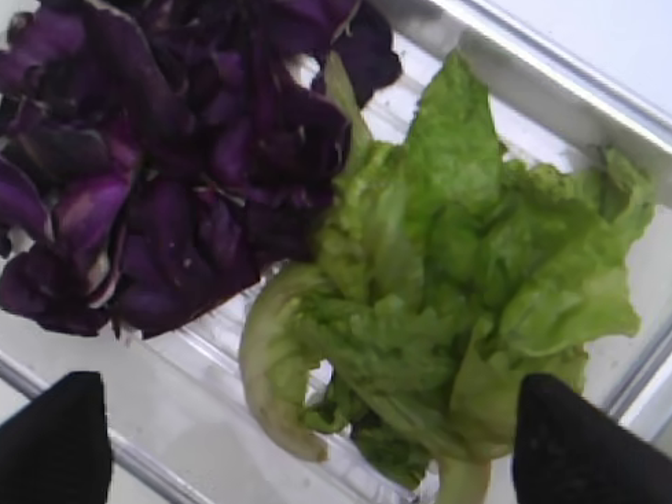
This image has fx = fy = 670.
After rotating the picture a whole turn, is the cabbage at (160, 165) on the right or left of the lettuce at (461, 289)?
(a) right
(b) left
(b) left
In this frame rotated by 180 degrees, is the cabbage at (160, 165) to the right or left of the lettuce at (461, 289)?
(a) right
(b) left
(a) right
